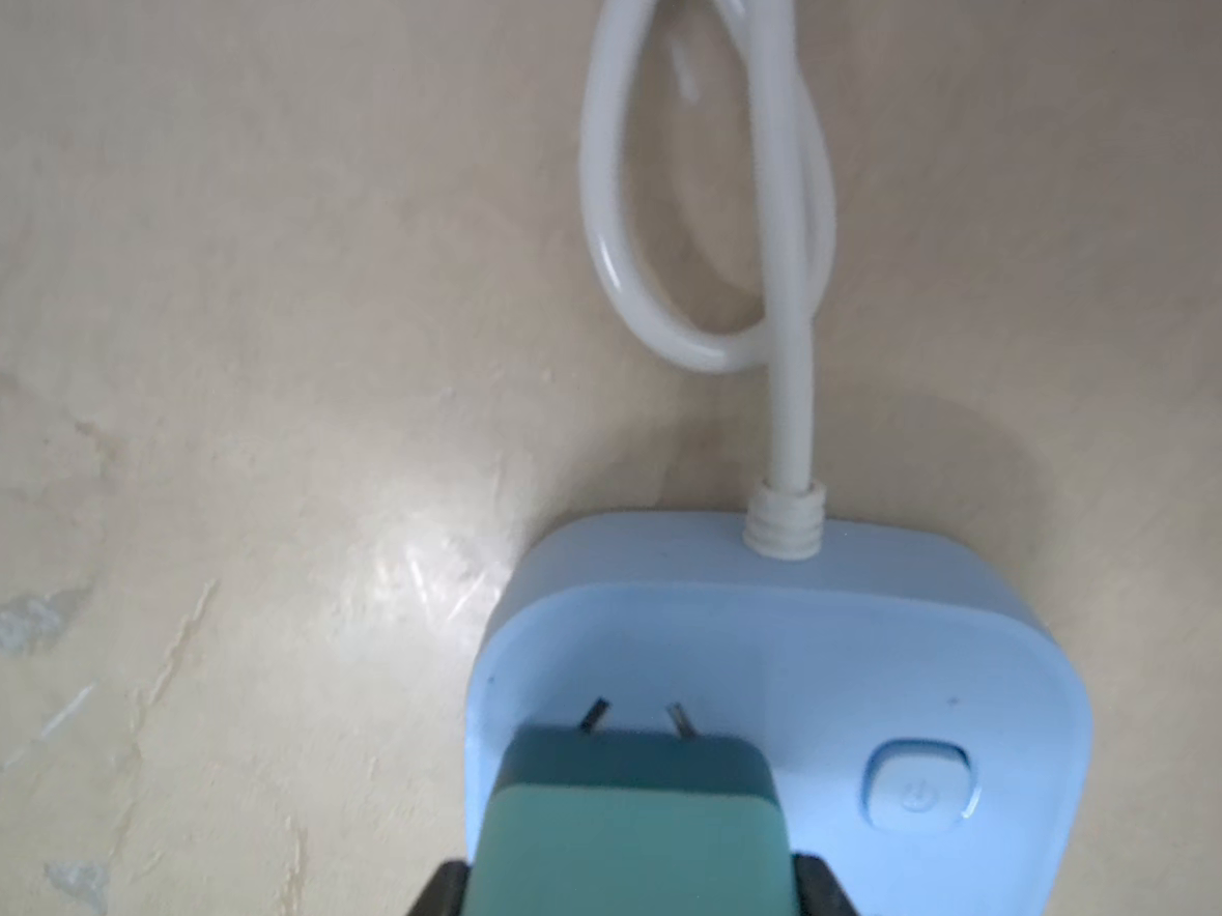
The white plastic charger block at x=870, y=660 lands on which side, right or left, if the image is flipped top-to-bottom?
[A] right
[B] left
-> A
Would turning the camera left swing it away from or toward the white plastic charger block at x=870, y=660?
[A] toward
[B] away from
-> B
If the camera swivels sideways, in which direction, left or right, does the power button at x=918, y=772 get centred before it is lost?
[A] left
[B] right
-> B
